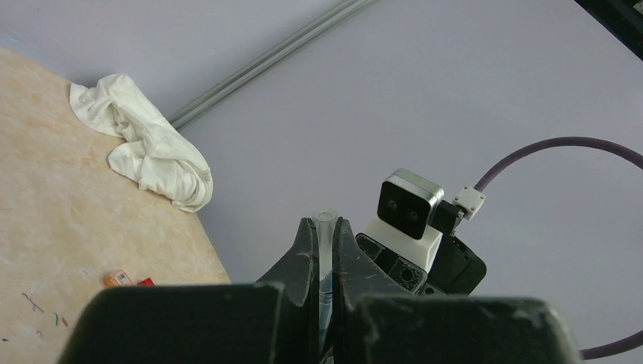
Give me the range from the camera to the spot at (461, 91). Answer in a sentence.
Seen from the camera, the spot at (461, 91) lies at a depth of 27.9 inches.

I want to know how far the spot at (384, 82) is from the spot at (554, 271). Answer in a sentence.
The Euclidean distance from the spot at (384, 82) to the spot at (554, 271) measures 20.2 inches.

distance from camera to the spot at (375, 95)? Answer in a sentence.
The distance between the lens and the spot at (375, 95) is 29.5 inches.

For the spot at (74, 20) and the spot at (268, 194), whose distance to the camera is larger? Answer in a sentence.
Looking at the spot at (74, 20) and the spot at (268, 194), the one further back is the spot at (268, 194).

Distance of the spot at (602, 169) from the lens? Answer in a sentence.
The estimated depth of the spot at (602, 169) from the camera is 24.5 inches.

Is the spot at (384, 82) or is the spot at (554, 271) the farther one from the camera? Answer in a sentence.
Checking the spot at (384, 82) against the spot at (554, 271), the farther from the camera turns out to be the spot at (384, 82).

